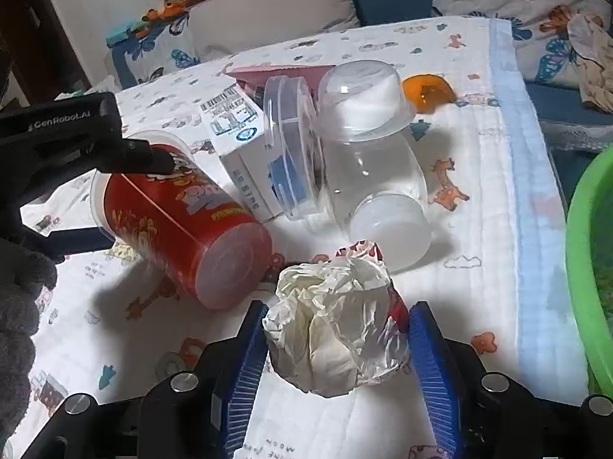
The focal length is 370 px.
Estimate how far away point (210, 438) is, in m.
0.064
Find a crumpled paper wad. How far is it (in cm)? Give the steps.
Pixel: (336, 328)
Edge pixels: (267, 349), (401, 300)
Apparent size = sqrt((401 - 267)**2 + (349 - 300)**2) = 143 px
Real size ~ 4.3 cm
Distance = focal length * real size / apparent size = 370 * 4.3 / 143 = 11.1 cm
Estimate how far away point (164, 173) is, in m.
0.202
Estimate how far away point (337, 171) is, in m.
0.225
